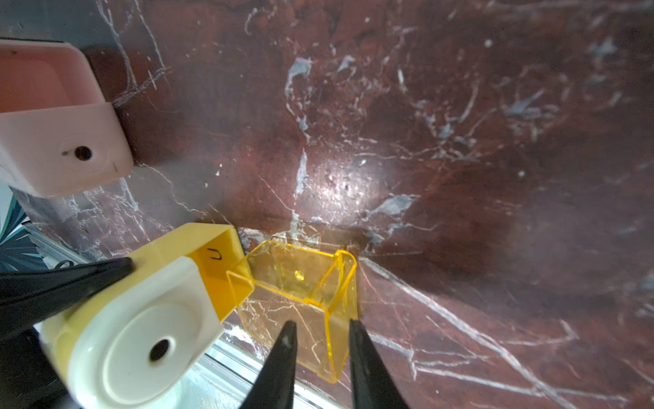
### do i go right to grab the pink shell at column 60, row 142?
No.

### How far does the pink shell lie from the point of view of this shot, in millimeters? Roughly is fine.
131 millimetres.

